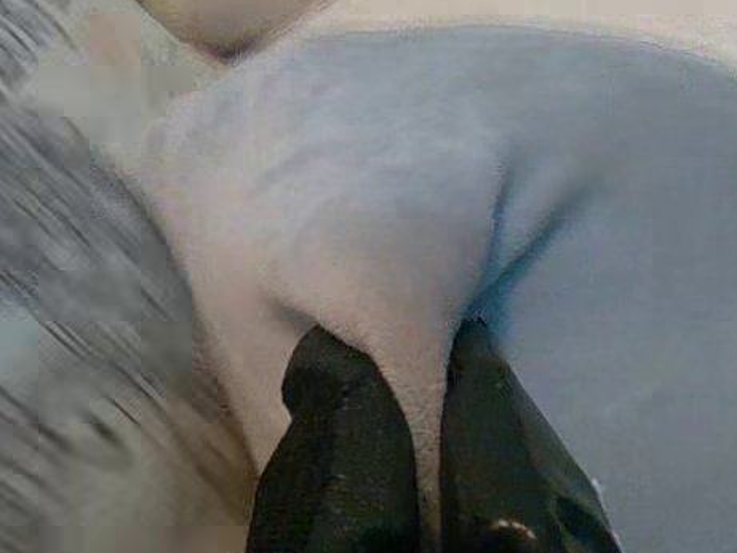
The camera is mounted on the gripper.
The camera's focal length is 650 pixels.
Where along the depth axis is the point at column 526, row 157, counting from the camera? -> 0.119 meters or so.
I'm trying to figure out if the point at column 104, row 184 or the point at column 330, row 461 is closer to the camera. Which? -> It's the point at column 330, row 461.
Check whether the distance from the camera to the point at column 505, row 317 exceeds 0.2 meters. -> No
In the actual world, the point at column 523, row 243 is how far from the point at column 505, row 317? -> My estimate is 0.012 meters.
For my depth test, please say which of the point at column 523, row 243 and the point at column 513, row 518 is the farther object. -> the point at column 523, row 243
